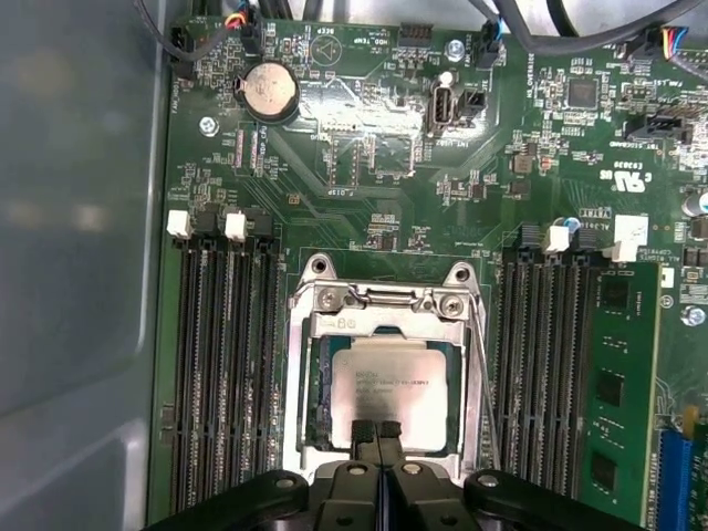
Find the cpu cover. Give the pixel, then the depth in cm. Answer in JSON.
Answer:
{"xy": [301, 366], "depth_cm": 16.9}

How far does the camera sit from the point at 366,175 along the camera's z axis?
17.2 cm

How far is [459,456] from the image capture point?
167mm

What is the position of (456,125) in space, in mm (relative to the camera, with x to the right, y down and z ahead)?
(41, -57, 172)

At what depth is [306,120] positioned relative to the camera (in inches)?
6.75

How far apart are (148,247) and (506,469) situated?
161 millimetres

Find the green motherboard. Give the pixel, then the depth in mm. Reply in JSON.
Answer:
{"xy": [365, 166], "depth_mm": 172}

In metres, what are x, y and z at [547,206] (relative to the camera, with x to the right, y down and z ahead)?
(0.077, -0.025, 0.172)

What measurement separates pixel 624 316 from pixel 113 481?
189 mm

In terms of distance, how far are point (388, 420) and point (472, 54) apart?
0.143 meters

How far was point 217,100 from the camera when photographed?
171 millimetres

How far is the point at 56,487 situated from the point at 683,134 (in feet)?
0.815

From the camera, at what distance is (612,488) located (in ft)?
0.493

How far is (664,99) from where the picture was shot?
17.2 cm

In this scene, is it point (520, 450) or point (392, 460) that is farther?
point (520, 450)

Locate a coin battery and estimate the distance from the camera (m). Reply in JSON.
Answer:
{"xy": [271, 91], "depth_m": 0.165}

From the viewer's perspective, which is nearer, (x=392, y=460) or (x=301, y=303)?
(x=392, y=460)

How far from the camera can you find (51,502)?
12.2 centimetres

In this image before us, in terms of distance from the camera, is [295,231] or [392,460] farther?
[295,231]

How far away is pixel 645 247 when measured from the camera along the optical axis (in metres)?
0.172
